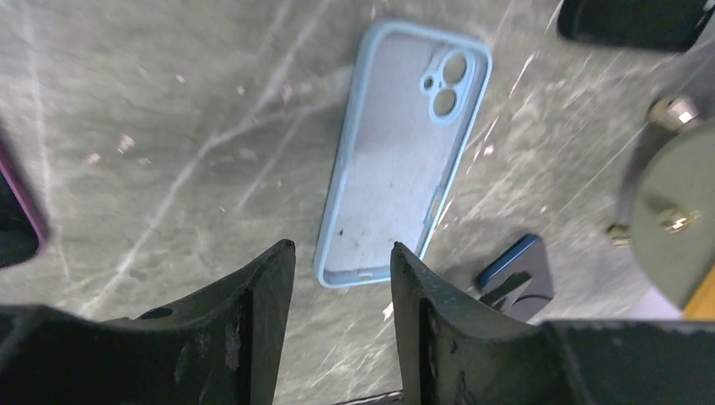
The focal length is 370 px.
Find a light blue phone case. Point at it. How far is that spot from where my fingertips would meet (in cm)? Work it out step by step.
Where the fingertips would meet: at (341, 247), depth: about 14.9 cm
Light blue phone case: at (405, 134), depth: about 20.3 cm
Forward = object depth - fingertip depth = 20.3 - 14.9 = 5.4 cm
Right of the fingertips: about 3.4 cm
Down from the fingertips: about -5.7 cm
Distance = sqrt(forward^2 + right^2 + down^2) = sqrt(5.4^2 + 3.4^2 + (-5.7)^2) = 8.6 cm
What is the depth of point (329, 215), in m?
0.205
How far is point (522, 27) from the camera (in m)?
0.202
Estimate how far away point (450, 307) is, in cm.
8.2
